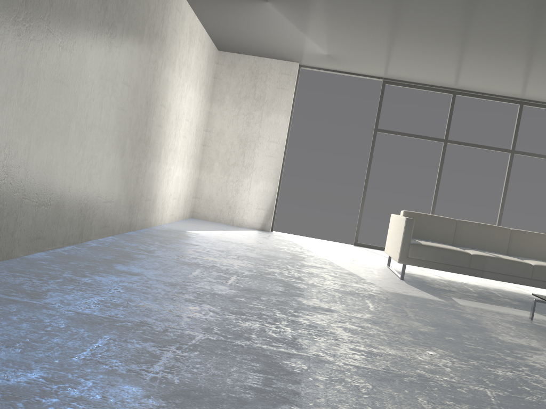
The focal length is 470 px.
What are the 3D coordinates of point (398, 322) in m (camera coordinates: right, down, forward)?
(0.74, 0.70, 2.81)

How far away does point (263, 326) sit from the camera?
90.1 inches

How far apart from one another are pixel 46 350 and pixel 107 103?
97.6 inches

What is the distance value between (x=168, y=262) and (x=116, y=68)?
1581mm

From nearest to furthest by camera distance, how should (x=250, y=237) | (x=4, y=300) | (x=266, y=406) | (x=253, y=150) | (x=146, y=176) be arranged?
(x=266, y=406), (x=4, y=300), (x=146, y=176), (x=250, y=237), (x=253, y=150)

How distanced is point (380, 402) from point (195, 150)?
17.6 ft

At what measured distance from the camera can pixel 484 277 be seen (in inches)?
175

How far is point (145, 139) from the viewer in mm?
4611

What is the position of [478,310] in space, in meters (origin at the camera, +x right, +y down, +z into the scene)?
(1.57, 0.81, 3.61)

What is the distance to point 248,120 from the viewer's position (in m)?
6.94

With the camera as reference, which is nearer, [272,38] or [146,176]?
[146,176]

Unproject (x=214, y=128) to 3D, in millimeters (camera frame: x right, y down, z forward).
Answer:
(-861, -1129, 6974)

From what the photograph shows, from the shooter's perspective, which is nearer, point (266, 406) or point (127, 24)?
point (266, 406)

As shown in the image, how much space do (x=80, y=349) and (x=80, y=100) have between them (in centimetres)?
210

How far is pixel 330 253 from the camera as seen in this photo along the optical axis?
222 inches

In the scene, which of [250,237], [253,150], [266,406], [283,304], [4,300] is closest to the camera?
[266,406]

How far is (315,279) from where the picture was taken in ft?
12.4

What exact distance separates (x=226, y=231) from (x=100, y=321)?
4042mm

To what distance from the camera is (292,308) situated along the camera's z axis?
2.73 m

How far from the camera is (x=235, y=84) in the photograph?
694 centimetres

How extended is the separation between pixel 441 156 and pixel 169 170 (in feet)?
12.9

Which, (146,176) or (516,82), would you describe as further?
(516,82)

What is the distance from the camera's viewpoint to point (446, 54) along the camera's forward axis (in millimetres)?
5439
